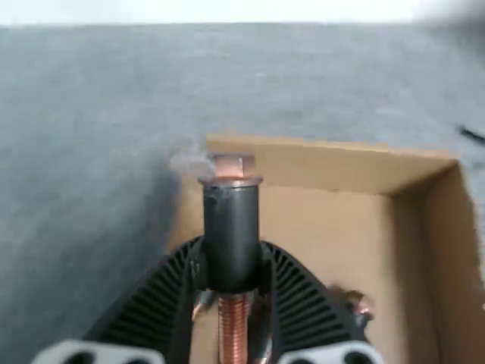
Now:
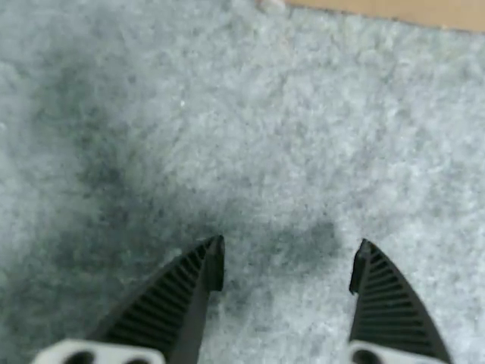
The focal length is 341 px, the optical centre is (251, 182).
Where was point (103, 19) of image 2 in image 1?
out of view
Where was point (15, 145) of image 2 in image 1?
out of view
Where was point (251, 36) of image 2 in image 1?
out of view
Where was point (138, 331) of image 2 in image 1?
on the gripper
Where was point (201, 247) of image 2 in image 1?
on the gripper
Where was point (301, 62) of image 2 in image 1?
out of view
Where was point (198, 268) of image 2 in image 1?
on the gripper
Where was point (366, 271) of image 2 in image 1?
on the gripper
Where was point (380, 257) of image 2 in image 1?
on the gripper
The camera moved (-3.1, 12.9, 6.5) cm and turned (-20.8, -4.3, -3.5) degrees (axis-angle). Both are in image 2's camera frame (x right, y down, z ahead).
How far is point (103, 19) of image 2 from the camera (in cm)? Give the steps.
Match in image 1: out of view, so can't triangulate
Depth by eye ≈ 14.6 cm
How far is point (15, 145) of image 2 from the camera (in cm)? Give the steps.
Match in image 1: out of view, so can't triangulate
Depth by eye ≈ 13.9 cm
